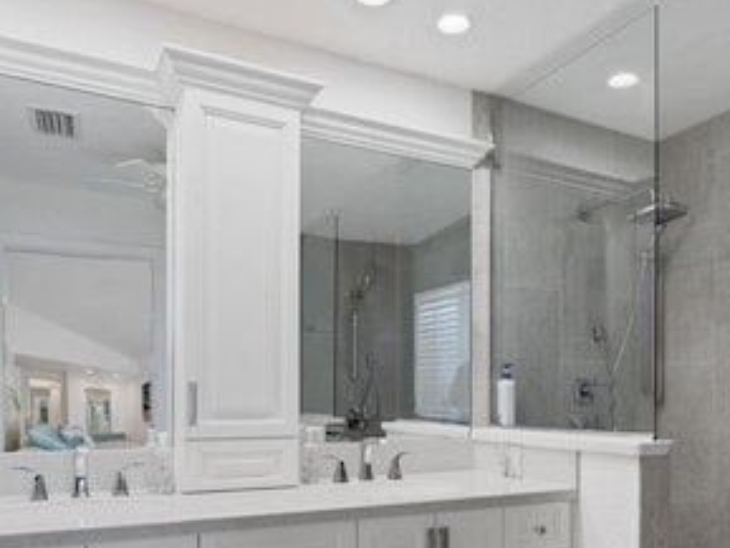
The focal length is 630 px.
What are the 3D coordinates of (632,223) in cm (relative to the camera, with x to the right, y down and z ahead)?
(103, -17, 244)

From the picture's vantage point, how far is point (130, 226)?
2.21m

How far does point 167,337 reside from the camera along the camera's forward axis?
2.17 m

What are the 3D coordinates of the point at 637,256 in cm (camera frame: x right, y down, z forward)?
(105, -5, 241)

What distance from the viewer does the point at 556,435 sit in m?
2.29

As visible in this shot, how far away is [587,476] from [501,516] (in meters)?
0.36

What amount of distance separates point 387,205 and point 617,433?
1.29 m

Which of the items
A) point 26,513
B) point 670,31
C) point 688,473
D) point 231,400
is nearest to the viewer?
point 26,513

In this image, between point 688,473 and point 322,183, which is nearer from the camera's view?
point 322,183

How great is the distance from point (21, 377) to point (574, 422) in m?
1.96

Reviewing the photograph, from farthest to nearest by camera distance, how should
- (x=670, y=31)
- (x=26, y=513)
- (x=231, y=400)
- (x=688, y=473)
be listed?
1. (x=688, y=473)
2. (x=670, y=31)
3. (x=231, y=400)
4. (x=26, y=513)

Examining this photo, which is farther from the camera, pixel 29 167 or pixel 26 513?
pixel 29 167

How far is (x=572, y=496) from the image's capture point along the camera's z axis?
2110 millimetres

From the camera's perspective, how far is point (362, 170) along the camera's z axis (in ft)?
8.77

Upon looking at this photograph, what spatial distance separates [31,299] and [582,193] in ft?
6.77

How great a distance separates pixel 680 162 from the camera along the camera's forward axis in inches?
132

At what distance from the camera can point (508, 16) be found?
2418 mm

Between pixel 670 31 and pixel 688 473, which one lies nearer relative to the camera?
pixel 670 31

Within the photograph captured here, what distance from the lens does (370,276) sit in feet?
8.51

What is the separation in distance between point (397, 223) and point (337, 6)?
0.83 metres

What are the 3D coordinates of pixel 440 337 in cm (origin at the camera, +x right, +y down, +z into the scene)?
(34, 29, 273)

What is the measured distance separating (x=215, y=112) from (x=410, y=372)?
126 cm

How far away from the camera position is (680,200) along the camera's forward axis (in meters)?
3.31
